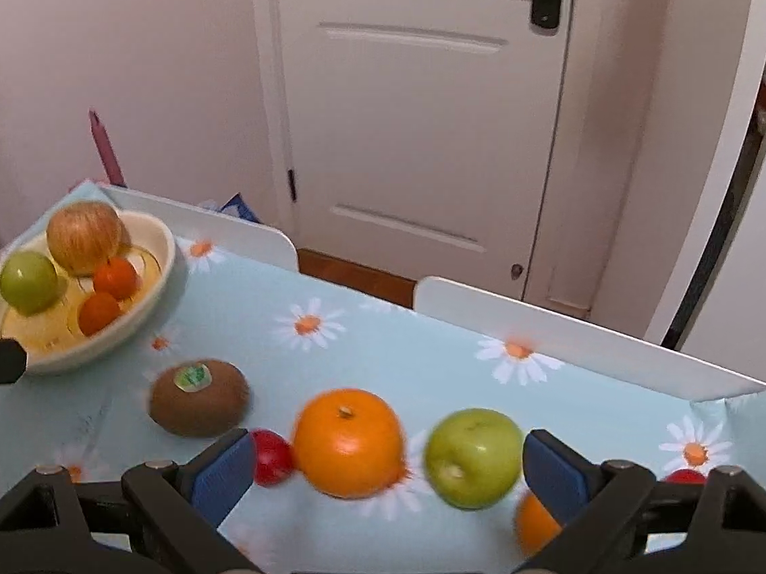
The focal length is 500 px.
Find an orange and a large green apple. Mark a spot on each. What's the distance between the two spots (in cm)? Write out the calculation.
Orange: pixel (347, 434), depth ≈ 24.9 cm
Large green apple: pixel (474, 452), depth ≈ 24.4 cm
Offset across the image ≈ 6.5 cm
Depth offset = 24.9 - 24.4 = 0.5 cm
Total distance = √(offset across the image² + depth offset²) = √(6.5² + 0.5²) = 6.5 cm
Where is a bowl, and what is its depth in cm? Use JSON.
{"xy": [148, 233], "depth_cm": 42.5}
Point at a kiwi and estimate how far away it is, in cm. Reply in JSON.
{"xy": [201, 397], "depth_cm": 28.0}
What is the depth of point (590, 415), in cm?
30.7
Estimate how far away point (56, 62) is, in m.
0.726
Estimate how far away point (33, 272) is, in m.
0.353
